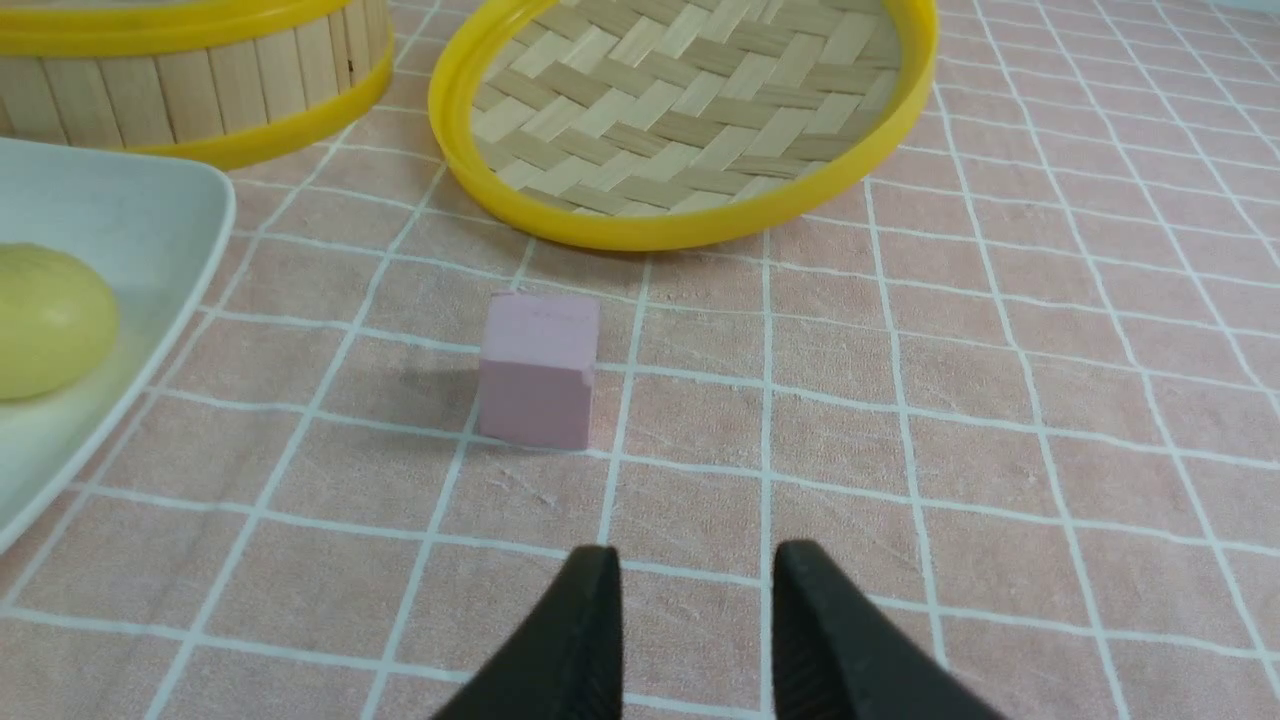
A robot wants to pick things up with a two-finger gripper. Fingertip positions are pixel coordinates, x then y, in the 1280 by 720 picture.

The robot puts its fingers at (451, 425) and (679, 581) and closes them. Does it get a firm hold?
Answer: No

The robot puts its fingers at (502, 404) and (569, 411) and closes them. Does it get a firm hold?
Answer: No

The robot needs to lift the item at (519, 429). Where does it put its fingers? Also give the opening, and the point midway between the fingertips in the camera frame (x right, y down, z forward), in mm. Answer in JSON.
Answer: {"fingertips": [[451, 384], [624, 399]], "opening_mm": 56, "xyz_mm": [-39, 5, 293]}

